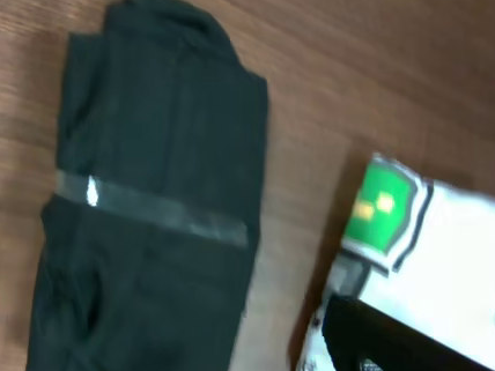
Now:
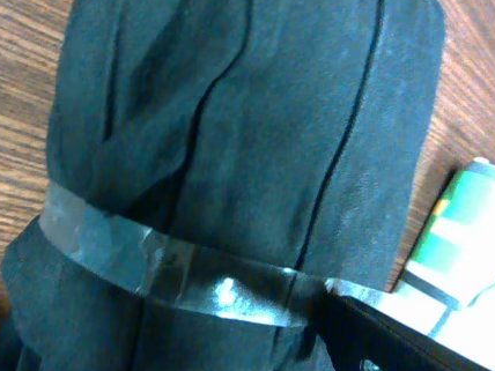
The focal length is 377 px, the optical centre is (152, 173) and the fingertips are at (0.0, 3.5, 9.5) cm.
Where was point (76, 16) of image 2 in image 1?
[62, 105]
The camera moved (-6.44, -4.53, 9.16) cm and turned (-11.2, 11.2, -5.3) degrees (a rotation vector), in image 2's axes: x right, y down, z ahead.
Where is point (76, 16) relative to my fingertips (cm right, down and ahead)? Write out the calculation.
In image 1: (62, 105)
Lens distortion: small
Corrected for the turn = (62, 105) rotated by (11.2, -11.2, 5.3) degrees = (-18, 4)
Disparity in x = -18 − 76 = -94 px
Pixels from centre = -18 − 152 = -170 px
Depth = (focal length × move right − pixels from centre × move ahead) / disparity = (377 × (-6.44) − (-170) × 9.16) / (-94) = (-2427.88 − (-1557.2)) / (-94) = -870.68 / (-94) = 9.3 cm
Right of the camera = (x − centre x) × depth / focal length = (76 − 152) × 9.3 / 377 = -1.9 cm
Down from the camera = (y − centre y) × depth / focal length = (16 − 173) × 9.3 / 377 = -3.9 cm
Offset = (right, down, depth) − fingertips = (-1.9, -3.9, 9.3) − (0.0, 3.5, 9.5) = (-1.9, -7.4, -0.2) cm
Between the fingers? no
